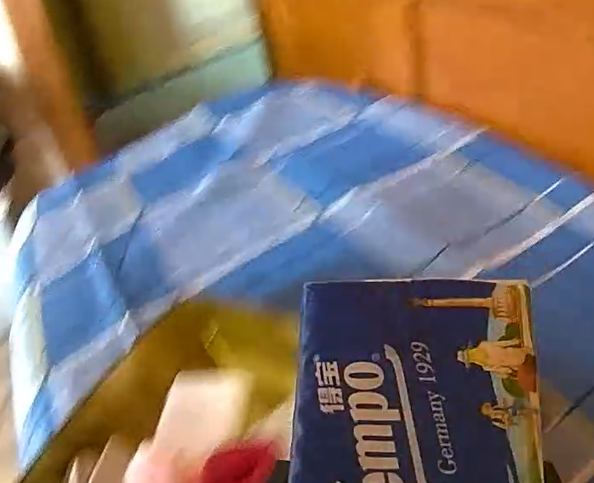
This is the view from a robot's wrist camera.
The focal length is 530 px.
[request] The tray at <100, 420> is how far from the camera (centimetres)?
[reply] 34.0 centimetres.
[request] Point <54, 445> or the blue Tempo tissue pack at <415, 445>: which one is nearer the camera?
[reply] The blue Tempo tissue pack at <415, 445>.
[request] Measure the straight-line distance from the blue Tempo tissue pack at <415, 445> to the tray at <100, 420>. I need it in centimetres.
[reply] 31.0 centimetres.
[request] How far from the camera would you say point <381, 30> is (centimetres)?
[reply] 70.2 centimetres.
[request] quick q: point <365, 174> farther from cam than point <202, 412>? Write 1 for yes and 0 for no.
[reply] 1
[request] Say the depth of point <20, 82>. I need it in centimetres.
[reply] 148.2 centimetres.
[request] For this image, determine the depth of point <436, 410>. I need it in centimetres.
[reply] 9.4 centimetres.
[request] Tell me the distance from the camera to point <482, 384>. I need it in centimetres.
[reply] 9.6 centimetres.
